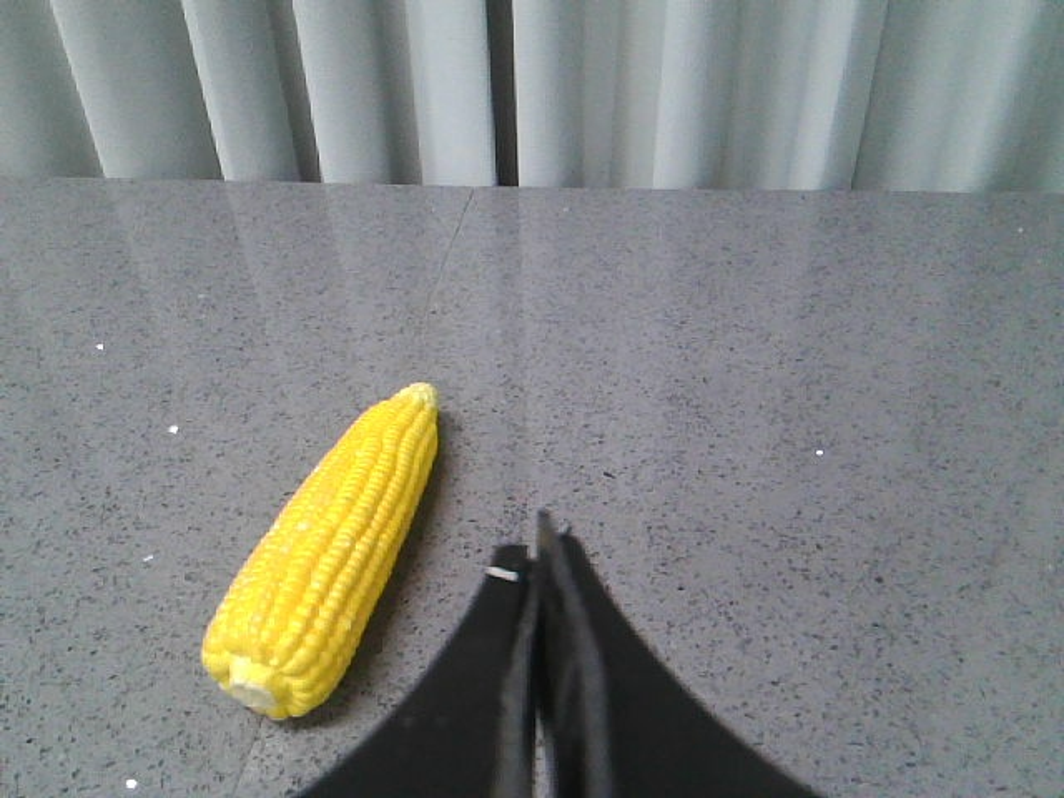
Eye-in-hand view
The width of the corn at <283, 635> is 47 mm.
The corn at <283, 635> lies at roughly 278 mm from the camera.
